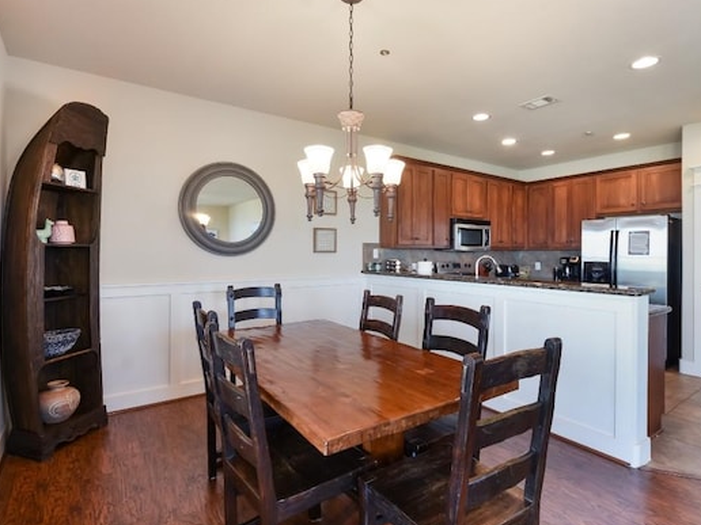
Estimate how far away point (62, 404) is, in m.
2.588
